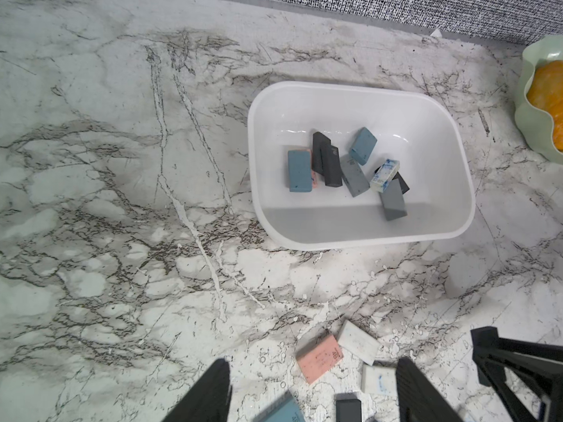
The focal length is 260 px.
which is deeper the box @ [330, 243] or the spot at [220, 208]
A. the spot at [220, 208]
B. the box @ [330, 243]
A
